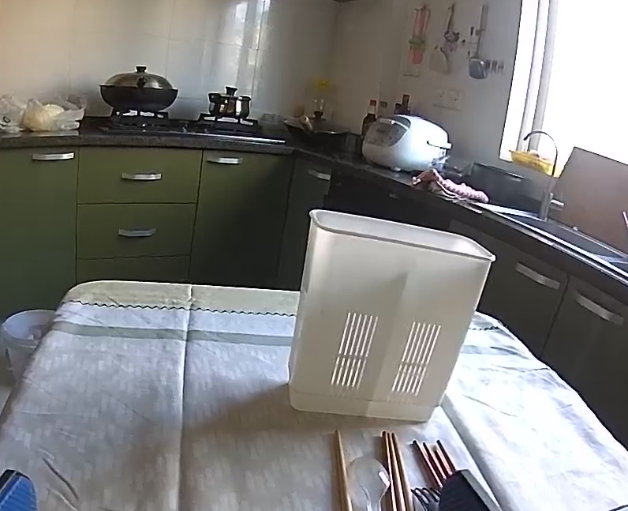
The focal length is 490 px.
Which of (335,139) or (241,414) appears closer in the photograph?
(241,414)

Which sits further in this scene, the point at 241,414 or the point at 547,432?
the point at 547,432

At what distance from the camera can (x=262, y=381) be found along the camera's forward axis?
16.90 inches

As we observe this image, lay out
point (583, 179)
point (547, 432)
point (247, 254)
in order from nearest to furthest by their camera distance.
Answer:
point (547, 432), point (583, 179), point (247, 254)

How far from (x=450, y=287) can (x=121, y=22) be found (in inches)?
86.07

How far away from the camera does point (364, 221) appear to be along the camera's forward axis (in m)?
0.412

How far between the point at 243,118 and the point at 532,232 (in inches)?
56.08

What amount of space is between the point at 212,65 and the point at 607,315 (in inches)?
80.53

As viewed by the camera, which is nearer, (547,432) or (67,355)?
(67,355)

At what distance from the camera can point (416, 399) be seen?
0.404 m

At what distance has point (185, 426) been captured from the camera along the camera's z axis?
13.65 inches

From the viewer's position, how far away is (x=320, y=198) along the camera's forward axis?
1864mm

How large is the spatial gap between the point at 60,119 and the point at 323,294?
1771mm

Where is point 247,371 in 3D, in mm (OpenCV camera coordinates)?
(-62, 108, 441)

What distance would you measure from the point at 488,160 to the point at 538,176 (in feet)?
0.805

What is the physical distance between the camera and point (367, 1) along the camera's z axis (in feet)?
7.663

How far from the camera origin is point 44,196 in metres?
1.559

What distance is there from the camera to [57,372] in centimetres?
37.4

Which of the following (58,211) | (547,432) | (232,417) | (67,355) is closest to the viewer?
(232,417)

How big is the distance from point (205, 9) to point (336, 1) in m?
0.755

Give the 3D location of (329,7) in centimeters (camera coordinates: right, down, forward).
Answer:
(13.3, -139.6, 248.1)

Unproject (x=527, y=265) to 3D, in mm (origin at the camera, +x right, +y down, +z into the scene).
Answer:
(516, 7, 1095)

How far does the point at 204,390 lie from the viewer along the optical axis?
398mm
